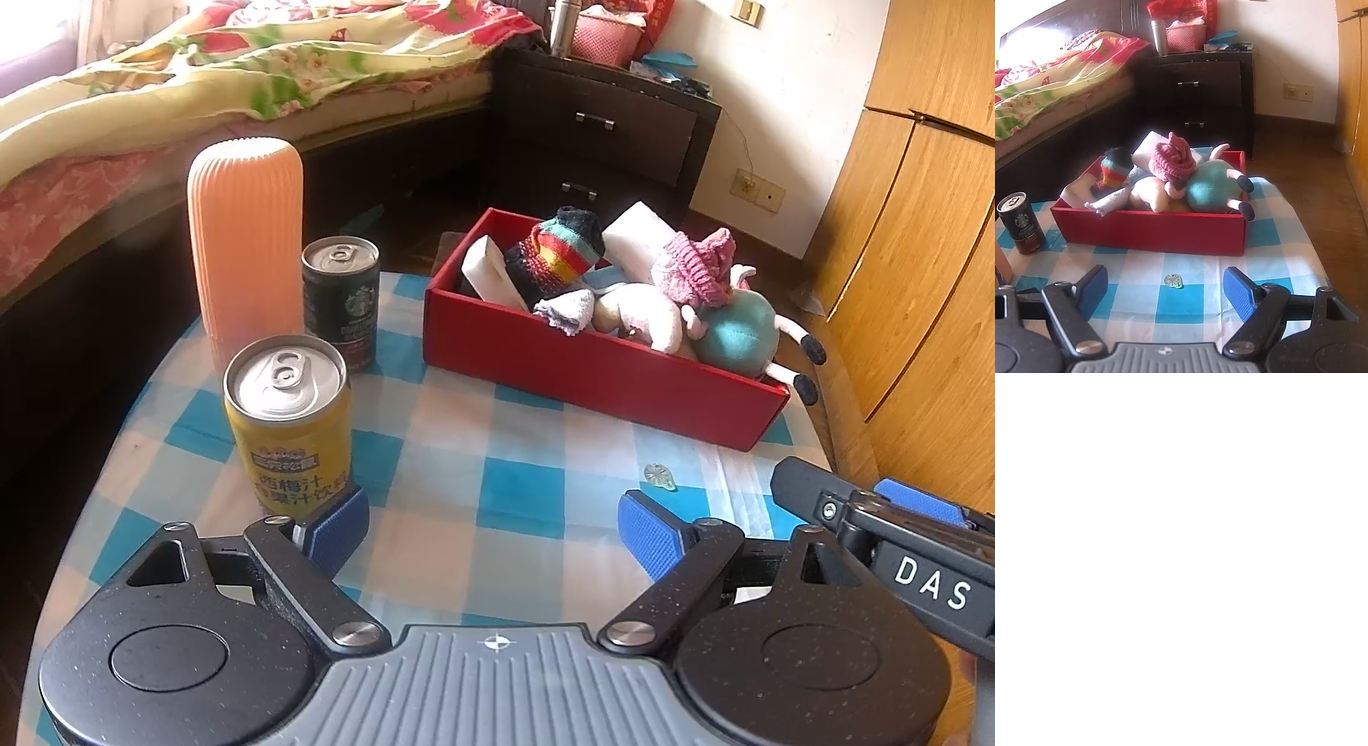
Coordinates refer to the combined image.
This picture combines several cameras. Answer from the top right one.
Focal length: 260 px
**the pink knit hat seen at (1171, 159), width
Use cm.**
Somewhere near 5.4 centimetres.

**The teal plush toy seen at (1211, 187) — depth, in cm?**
29.3 centimetres or so.

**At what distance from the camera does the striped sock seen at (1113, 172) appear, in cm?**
The striped sock seen at (1113, 172) sits about 35.3 centimetres away.

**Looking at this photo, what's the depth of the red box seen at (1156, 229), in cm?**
32.1 centimetres from the camera.

